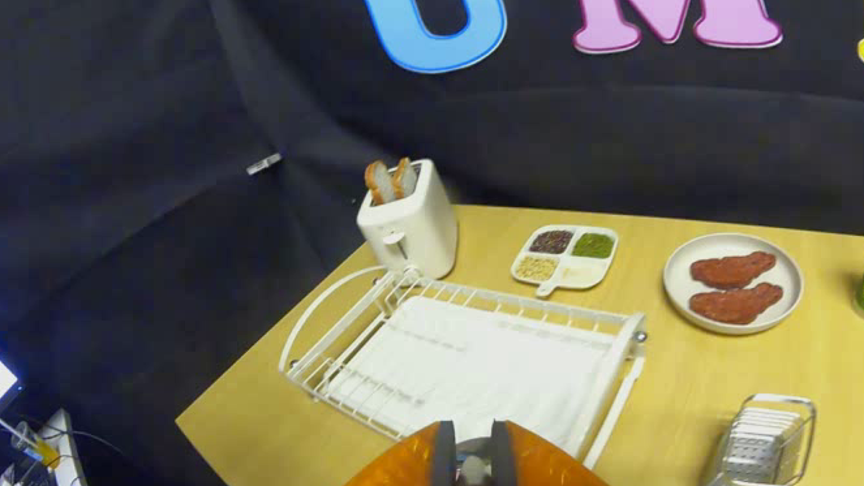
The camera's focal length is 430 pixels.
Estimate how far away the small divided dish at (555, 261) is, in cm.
69.2
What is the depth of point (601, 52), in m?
0.626
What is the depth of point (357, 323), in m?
0.665
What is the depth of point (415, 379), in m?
0.534
